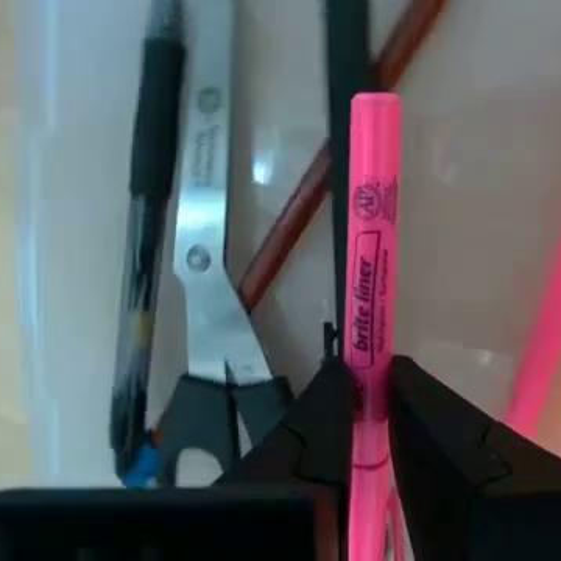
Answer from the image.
gripper line-up move for the black pen at 145,189: 54 mm left and 35 mm up
the brown pencil at 290,234 lateral position vs fingertips: 17 mm left
approach-axis distance from the fingertips to the brown pencil at 290,234: 25 mm
the black pen at 145,189 forward separation from fingertips along the gripper's axis: 34 mm
the pink highlighter at 371,265 separation from fingertips: 28 mm
the scissors at 204,265 horizontal offset from tool tip: 39 mm left
gripper-frame up/down to the scissors at 204,265: 16 mm up
